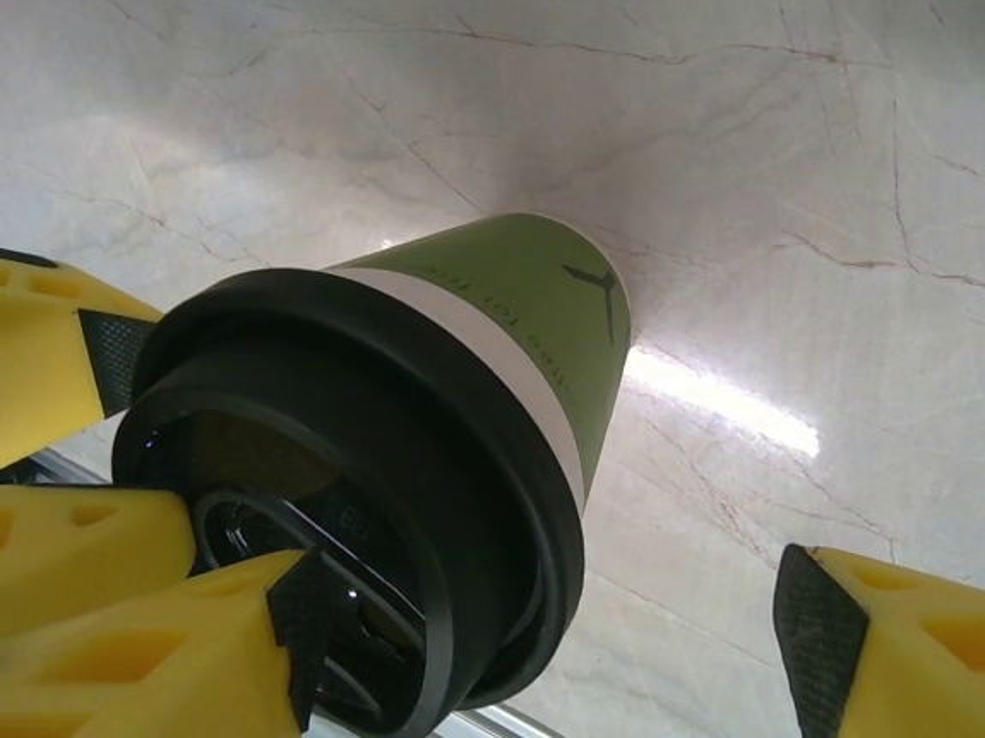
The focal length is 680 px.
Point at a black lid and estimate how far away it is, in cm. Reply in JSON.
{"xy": [314, 413], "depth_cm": 9.1}
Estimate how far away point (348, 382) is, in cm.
9.5
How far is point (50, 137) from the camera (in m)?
0.258
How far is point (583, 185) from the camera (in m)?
0.197
